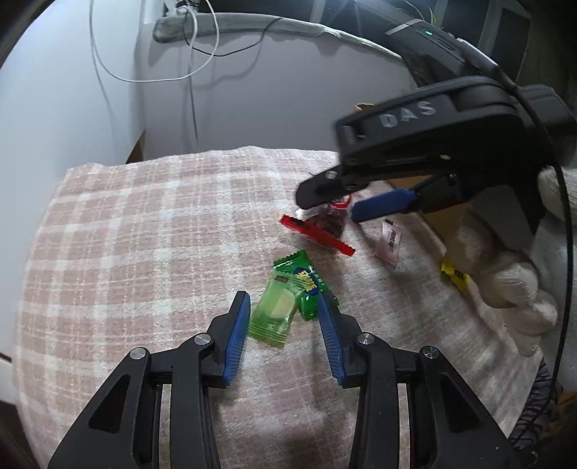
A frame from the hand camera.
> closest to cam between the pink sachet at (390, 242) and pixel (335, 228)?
It's pixel (335, 228).
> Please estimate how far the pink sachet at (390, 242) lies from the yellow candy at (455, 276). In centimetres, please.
That's roughly 7.6cm.
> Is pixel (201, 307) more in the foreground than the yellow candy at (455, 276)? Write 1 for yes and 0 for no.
1
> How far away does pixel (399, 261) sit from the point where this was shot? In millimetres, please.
Looks like 168mm.
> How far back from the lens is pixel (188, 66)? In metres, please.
That's 0.376m.
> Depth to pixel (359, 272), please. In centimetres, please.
15.4cm, roughly.
